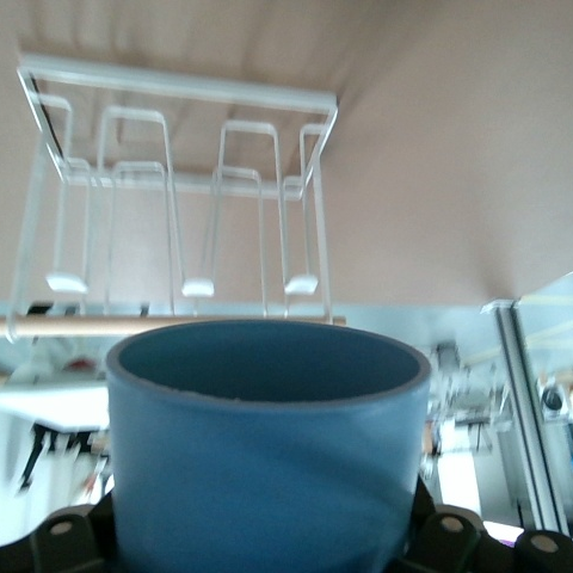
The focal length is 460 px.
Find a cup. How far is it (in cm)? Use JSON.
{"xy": [266, 448], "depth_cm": 7.9}
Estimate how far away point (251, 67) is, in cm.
32.7
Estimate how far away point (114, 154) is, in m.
0.40
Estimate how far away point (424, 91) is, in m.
0.36
